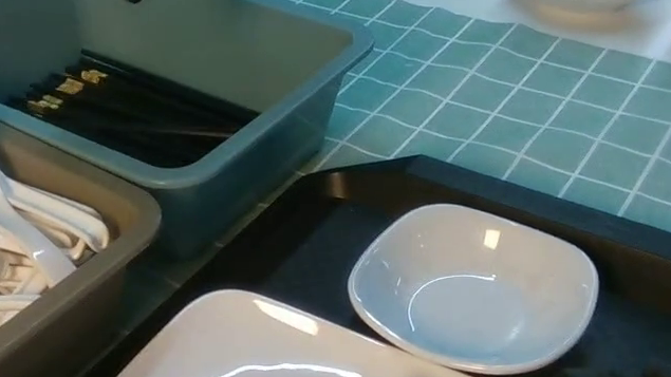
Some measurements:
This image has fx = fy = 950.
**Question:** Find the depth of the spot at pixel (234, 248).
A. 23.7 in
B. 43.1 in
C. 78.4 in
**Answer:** A

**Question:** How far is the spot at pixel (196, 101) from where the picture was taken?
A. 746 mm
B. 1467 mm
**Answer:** A

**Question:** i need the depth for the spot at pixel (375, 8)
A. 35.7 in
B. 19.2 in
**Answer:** A

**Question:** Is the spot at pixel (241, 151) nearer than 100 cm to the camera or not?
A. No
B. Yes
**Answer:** B

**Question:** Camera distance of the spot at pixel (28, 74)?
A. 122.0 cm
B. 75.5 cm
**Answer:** B

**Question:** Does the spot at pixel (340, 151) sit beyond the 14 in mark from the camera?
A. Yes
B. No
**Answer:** A

